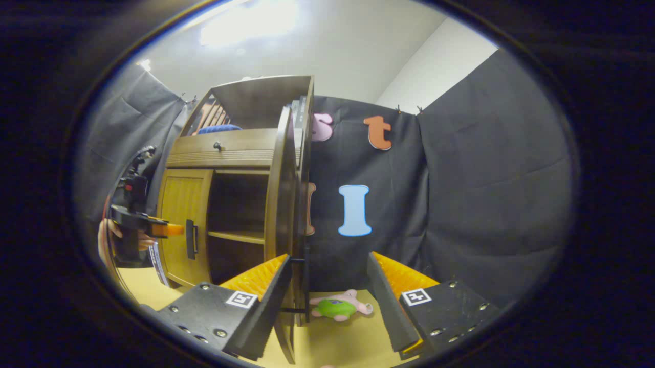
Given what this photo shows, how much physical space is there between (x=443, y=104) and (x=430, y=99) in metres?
0.247

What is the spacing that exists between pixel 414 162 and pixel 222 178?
3.251 ft

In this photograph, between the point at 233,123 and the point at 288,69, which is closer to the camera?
the point at 233,123

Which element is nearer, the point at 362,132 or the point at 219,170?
the point at 219,170

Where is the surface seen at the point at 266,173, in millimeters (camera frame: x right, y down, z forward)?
(-177, -46, 443)

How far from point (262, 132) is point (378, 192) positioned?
0.657 m

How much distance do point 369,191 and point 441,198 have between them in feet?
1.360

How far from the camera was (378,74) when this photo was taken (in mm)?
1559

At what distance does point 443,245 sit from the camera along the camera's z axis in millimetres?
650

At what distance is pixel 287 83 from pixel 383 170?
757mm

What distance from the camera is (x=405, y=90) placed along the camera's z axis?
1.311m

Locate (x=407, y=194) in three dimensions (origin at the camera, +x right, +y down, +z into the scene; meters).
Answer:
(0.447, 0.043, 0.852)

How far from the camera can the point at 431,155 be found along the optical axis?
857mm

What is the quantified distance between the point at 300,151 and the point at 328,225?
473 mm

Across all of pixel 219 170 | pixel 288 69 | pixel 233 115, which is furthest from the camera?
pixel 288 69

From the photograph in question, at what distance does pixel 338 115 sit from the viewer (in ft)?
3.133

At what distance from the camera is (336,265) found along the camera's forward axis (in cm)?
74.3

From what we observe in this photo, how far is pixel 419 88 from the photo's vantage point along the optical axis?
1.063m

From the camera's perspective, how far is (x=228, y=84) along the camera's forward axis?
1.951ft

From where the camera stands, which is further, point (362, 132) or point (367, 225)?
point (362, 132)

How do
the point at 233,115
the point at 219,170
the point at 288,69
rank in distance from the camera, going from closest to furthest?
the point at 219,170 → the point at 233,115 → the point at 288,69

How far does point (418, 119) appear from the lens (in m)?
1.009

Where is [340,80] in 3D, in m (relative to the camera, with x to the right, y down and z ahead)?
(0.158, -1.605, 1.723)
